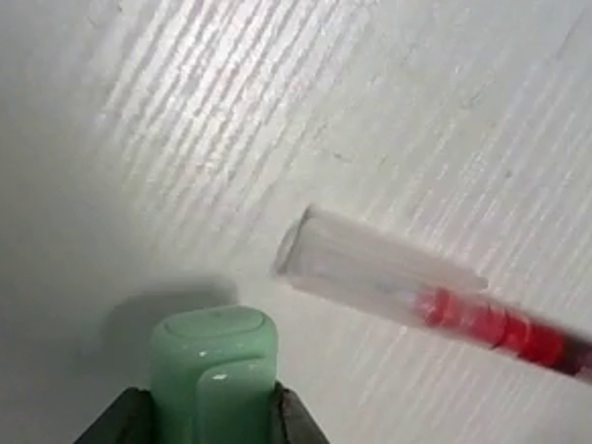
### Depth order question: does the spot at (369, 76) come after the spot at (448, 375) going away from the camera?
No

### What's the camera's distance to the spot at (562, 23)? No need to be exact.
Around 17 cm

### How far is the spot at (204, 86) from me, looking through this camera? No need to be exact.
Around 14 cm

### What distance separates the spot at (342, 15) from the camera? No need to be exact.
Around 15 cm

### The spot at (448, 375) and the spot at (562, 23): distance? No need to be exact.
Around 8 cm

